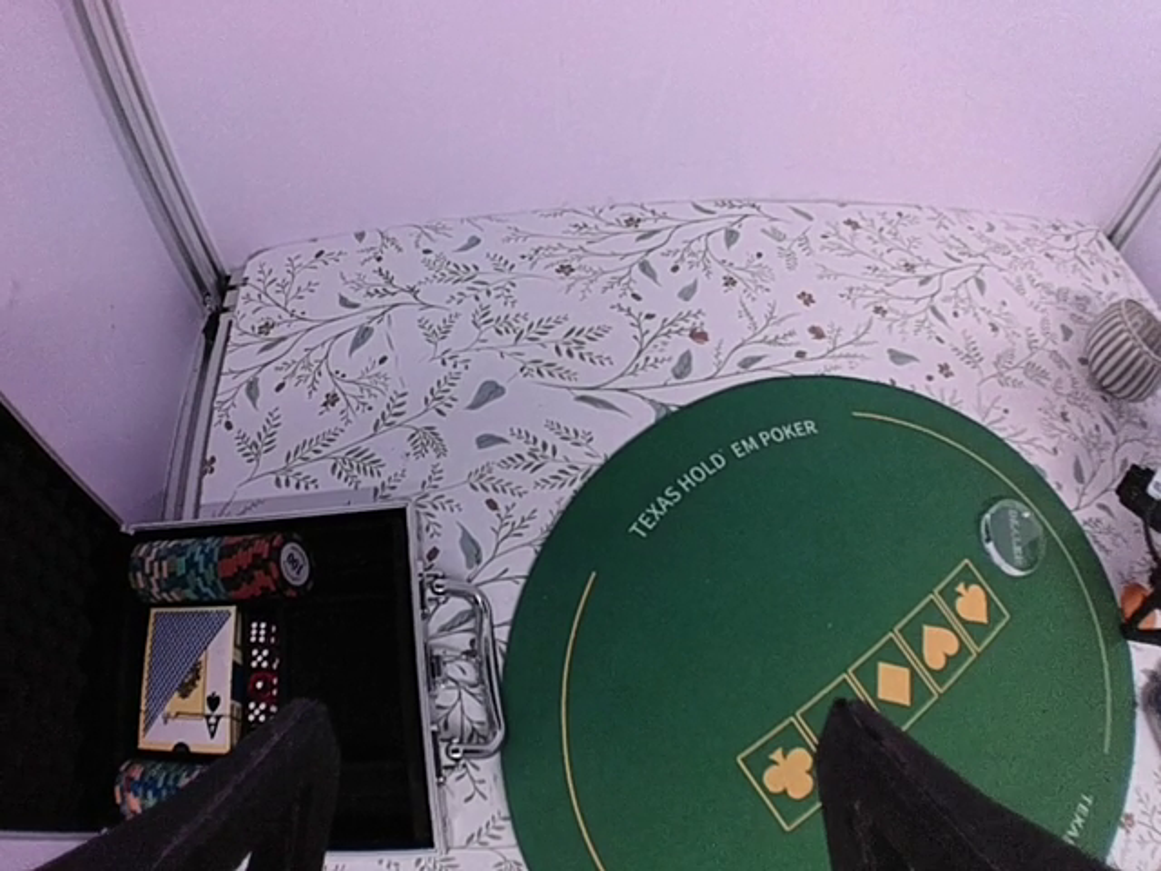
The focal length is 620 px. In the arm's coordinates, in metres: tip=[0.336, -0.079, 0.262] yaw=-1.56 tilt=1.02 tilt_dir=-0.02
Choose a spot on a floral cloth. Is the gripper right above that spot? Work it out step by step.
Floral cloth: at (458, 367)
Going straight down, the gripper lands at: (554, 773)
Gap right in the picture ≈ -0.077 m
Gap up in the picture ≈ 0.279 m
Picture right, in the arm's axes = (cos(yaw), sin(yaw)) = (cos(-1.56), sin(-1.56)) = (0.011, -1.000)
Picture up, in the arm's axes = (-sin(yaw), cos(yaw)) = (1.000, 0.011)
Move = gap right * picture right + gap up * picture up = -0.077 * (0.011, -1.000) + 0.279 * (1.000, 0.011) = (0.278, 0.080) m
Goal = tip + move = (0.336, -0.079) + (0.278, 0.080) = (0.614, 0.001) m
Length of the move = sqrt(0.278^2 + 0.080^2) = 0.289 m
Lined up (within 0.02 m)? 0.289 >= 0.02, so no
